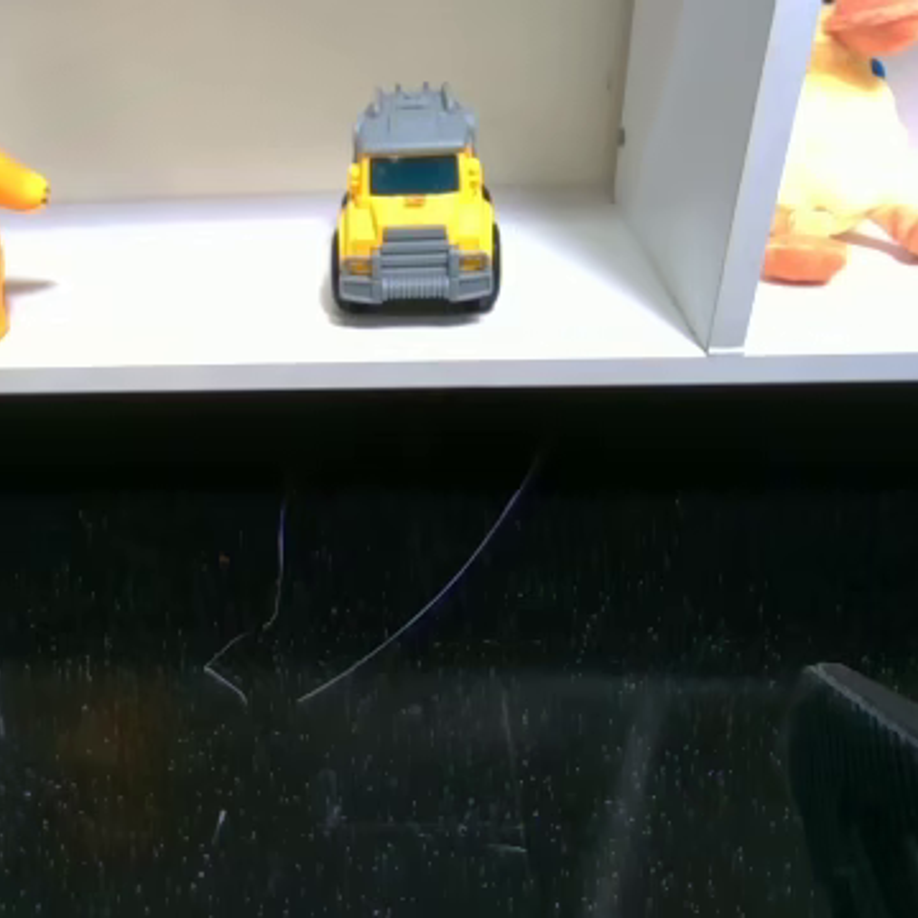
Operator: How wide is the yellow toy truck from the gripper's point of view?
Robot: Looks like 5.6 cm.
